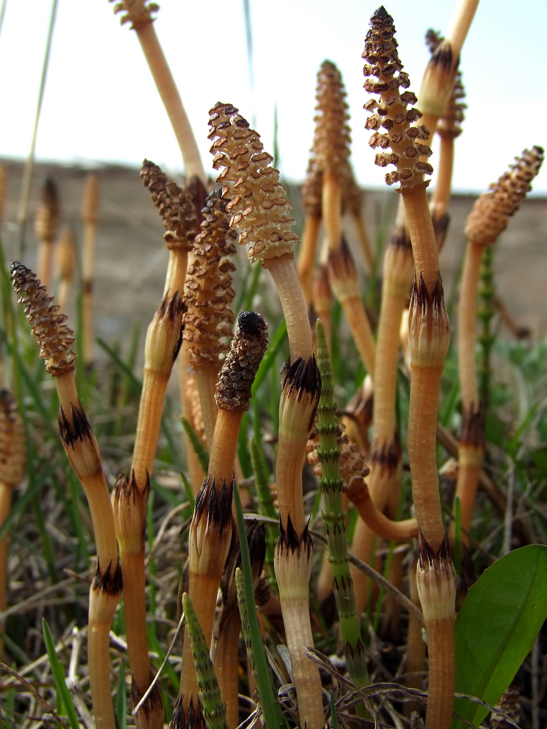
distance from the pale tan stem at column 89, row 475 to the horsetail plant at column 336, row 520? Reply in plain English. The actual distance between the pale tan stem at column 89, row 475 and the horsetail plant at column 336, row 520 is close to 1.8 inches.
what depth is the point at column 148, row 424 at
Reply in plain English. In camera coordinates, the point at column 148, row 424 has a depth of 7.1 inches.
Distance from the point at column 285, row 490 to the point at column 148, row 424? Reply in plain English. The vector from the point at column 148, row 424 to the point at column 285, row 490 has a length of 1.3 inches.
